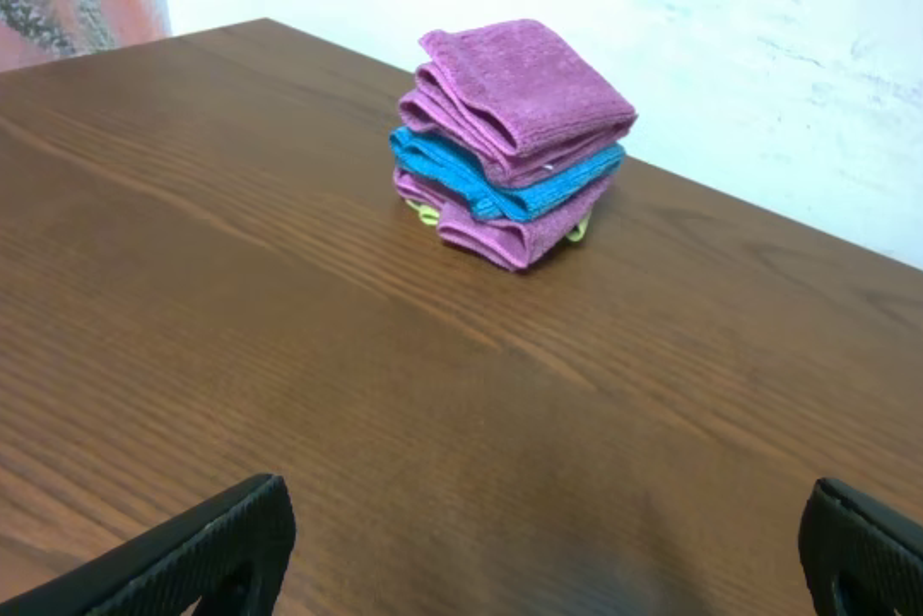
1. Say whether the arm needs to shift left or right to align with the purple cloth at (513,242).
Left.
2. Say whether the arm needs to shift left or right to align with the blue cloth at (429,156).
Left.
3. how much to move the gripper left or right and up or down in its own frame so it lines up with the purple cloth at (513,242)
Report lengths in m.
0.020 m left; 0.053 m down.
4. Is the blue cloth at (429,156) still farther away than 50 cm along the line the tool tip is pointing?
No.
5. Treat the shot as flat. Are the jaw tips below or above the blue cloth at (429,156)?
Below.
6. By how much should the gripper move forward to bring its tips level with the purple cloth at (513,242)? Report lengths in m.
Around 0.287 m.
